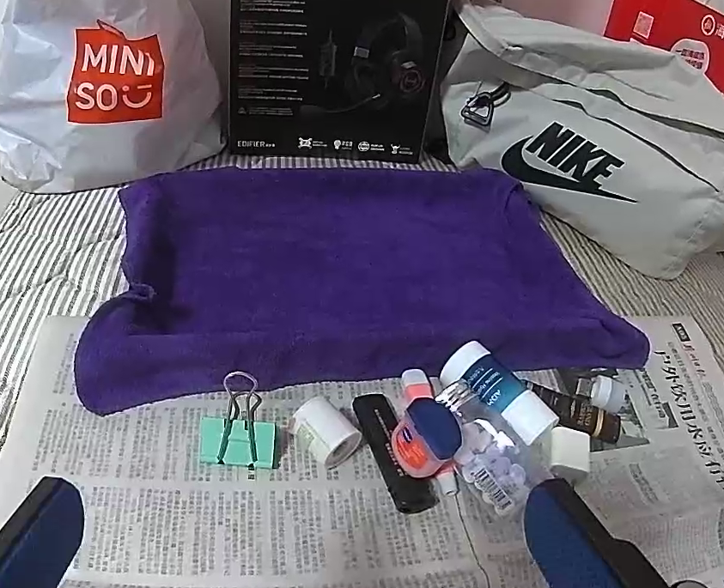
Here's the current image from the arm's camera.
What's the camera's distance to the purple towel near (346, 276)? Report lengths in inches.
16.1 in or so.
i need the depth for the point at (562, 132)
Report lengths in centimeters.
Depth: 48.2 cm.
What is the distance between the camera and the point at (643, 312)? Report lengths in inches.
Roughly 17.4 in from the viewpoint.
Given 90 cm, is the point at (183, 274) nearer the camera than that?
yep
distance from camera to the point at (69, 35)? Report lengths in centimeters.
The depth is 37.0 cm.
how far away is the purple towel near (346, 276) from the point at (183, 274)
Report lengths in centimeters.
roughly 12.7 cm
